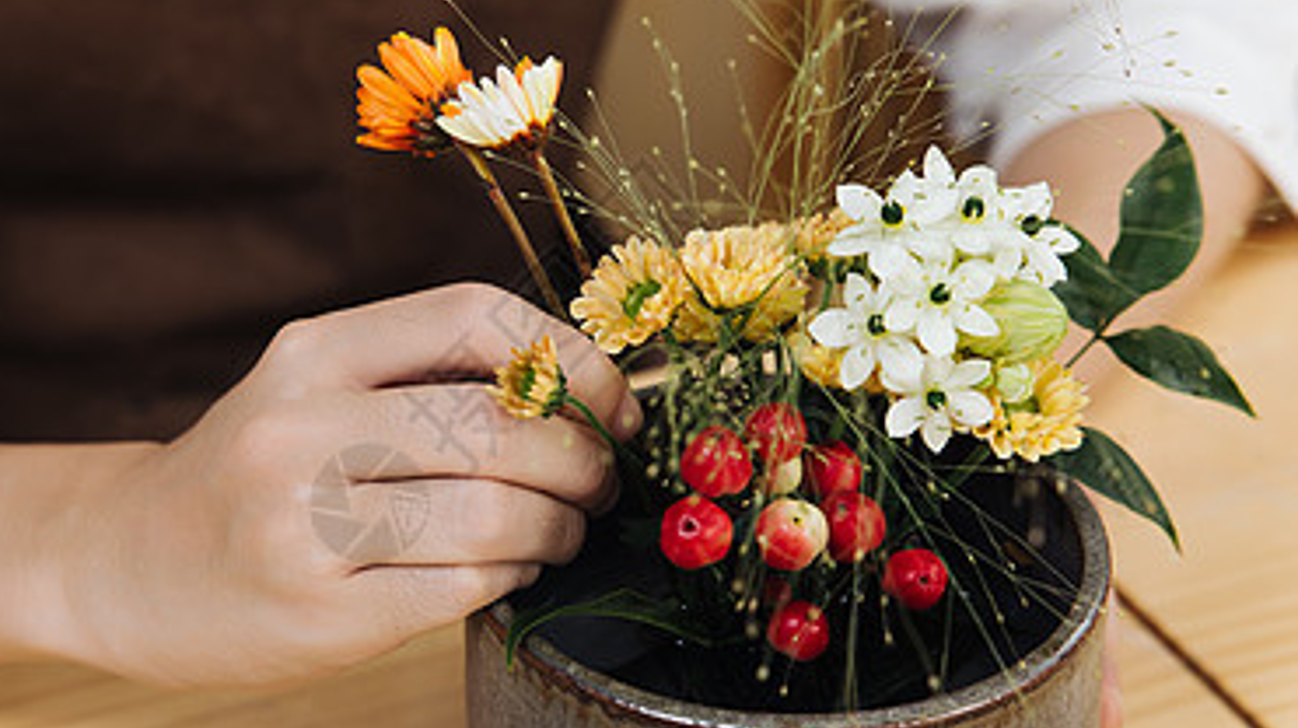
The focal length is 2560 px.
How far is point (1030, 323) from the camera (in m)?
0.525
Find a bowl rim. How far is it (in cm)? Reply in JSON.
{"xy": [844, 722], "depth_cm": 52.6}
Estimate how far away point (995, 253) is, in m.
0.519
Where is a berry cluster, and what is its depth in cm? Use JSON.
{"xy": [788, 519], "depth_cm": 53.7}
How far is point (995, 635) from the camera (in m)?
0.595
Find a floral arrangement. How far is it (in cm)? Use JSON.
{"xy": [827, 386], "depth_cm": 55.3}
